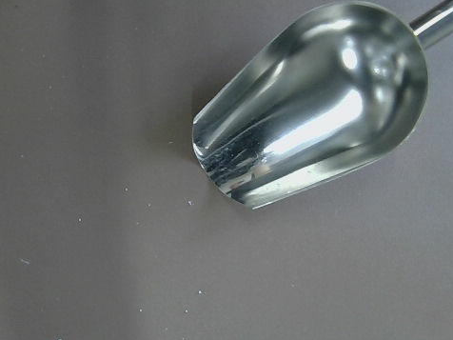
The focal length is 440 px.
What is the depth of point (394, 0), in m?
0.298
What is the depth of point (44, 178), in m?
0.296
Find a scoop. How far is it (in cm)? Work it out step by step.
Location: (330, 97)
Edge pixels: (317, 8), (412, 128)
Apparent span = sqrt((412 - 317)^2 + (128 - 8)^2) = 153 px
Real span: about 9.3 cm
Depth = focal length * real span / apparent span = 440 * 9.3 / 153 = 26.7 cm
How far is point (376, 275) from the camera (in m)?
0.314
